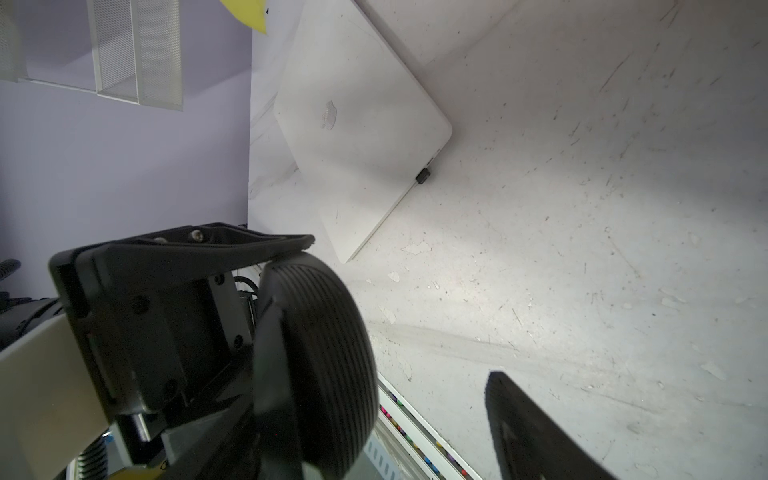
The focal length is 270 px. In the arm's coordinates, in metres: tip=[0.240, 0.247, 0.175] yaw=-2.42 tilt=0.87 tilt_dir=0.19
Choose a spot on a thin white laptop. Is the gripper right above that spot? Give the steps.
Thin white laptop: pixel (366, 129)
Where the gripper would land: (531, 294)
Error right in the picture ≈ -0.170 m
Error up in the picture ≈ 0.147 m
Picture right, in the arm's axes = (cos(yaw), sin(yaw)) = (cos(-2.42), sin(-2.42)) = (-0.751, -0.661)
Picture up, in the arm's axes = (-sin(yaw), cos(yaw)) = (0.661, -0.751)
Move = error right × picture right + error up × picture up = -0.170 × (-0.751, -0.661) + 0.147 × (0.661, -0.751) = (0.225, 0.002) m
New position = tip + move = (0.240, 0.247) + (0.225, 0.002) = (0.465, 0.249) m
Distance to move = √(0.225² + 0.002²) = 0.225 m
Lined up (within 0.02 m)? 0.225 ≥ 0.02, so no
